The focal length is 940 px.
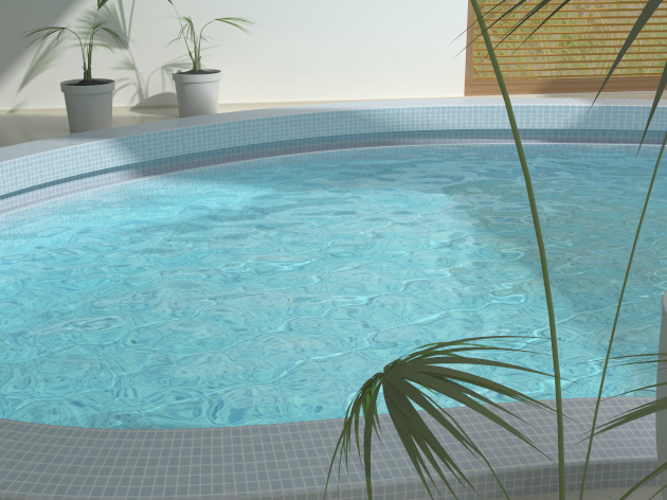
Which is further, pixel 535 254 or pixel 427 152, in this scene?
pixel 427 152

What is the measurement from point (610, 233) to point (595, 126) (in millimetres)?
2592

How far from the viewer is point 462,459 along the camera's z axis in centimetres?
249

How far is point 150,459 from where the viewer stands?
2465 millimetres

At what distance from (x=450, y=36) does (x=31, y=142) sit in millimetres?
3939

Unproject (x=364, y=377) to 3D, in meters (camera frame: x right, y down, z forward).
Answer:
(0.12, 0.50, 3.70)

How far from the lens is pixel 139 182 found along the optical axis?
21.8 feet

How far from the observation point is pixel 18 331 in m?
4.10

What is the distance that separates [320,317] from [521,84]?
526 centimetres

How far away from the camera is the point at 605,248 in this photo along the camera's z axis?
5.27 meters

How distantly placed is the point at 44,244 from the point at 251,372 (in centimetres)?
210

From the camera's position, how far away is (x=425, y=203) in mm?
6144

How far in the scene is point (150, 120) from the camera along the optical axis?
759cm

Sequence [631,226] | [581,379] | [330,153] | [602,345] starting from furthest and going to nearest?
[330,153] → [631,226] → [602,345] → [581,379]

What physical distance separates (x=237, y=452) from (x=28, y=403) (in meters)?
1.31

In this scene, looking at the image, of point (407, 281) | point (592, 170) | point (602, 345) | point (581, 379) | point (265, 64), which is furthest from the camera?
point (265, 64)

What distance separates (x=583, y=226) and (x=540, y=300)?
1.33 metres

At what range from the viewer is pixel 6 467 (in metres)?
2.42

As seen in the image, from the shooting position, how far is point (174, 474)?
94.5 inches

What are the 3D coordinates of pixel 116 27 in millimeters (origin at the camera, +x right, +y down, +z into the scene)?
(-1852, -1906, 7892)

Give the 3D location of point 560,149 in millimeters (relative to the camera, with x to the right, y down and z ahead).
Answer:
(1858, -822, 7746)

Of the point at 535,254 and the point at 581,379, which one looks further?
the point at 535,254

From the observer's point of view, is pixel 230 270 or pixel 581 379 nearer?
pixel 581 379
